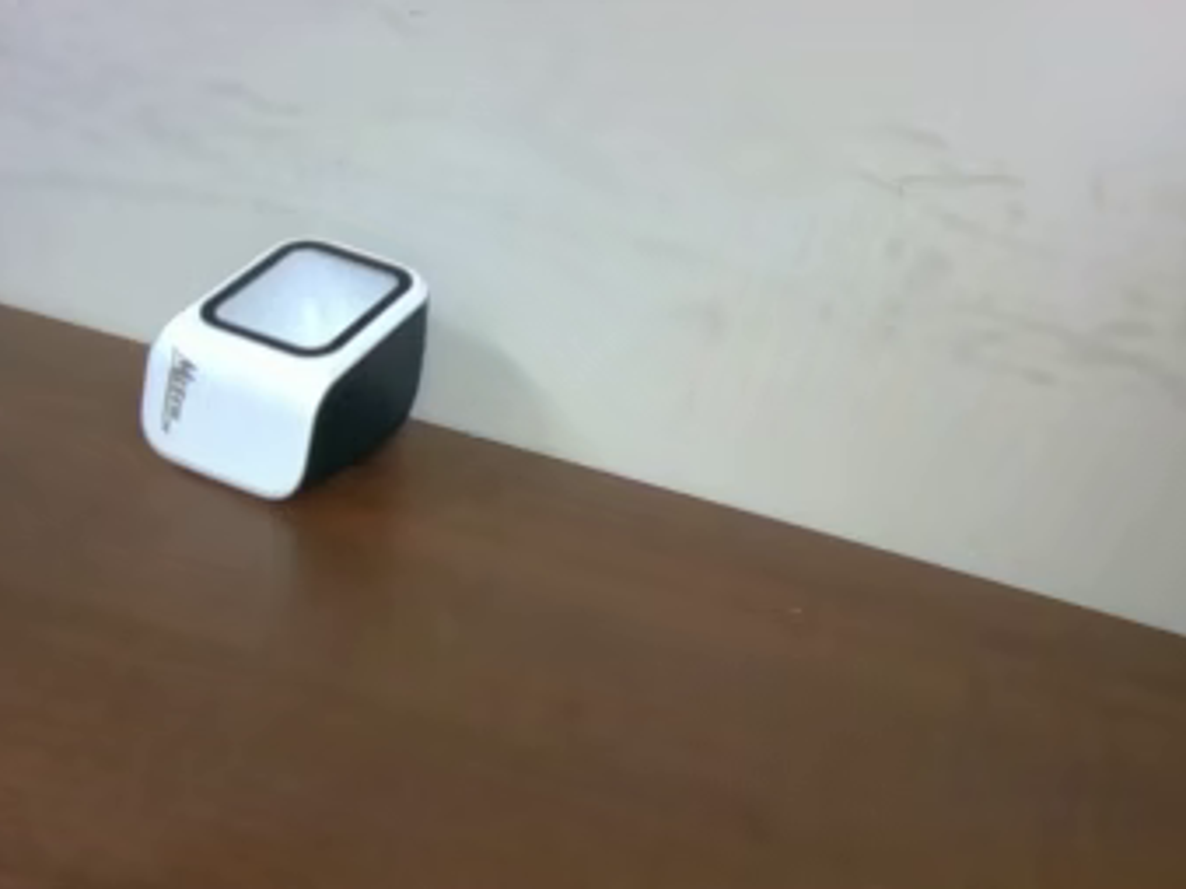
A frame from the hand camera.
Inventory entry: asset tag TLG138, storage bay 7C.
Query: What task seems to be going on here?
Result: No task is clearly under way; a device is just sitting on a wooden surface.
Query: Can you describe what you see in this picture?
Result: A white and black device with a dark-framed window on top sits on a brown wooden surface against a pale, scuffed wall.
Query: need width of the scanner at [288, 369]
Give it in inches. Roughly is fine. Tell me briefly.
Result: About 5 in, judging by the image.
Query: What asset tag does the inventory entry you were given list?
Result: TLG138
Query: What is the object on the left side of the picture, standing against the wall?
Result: A white and black box-shaped scanner
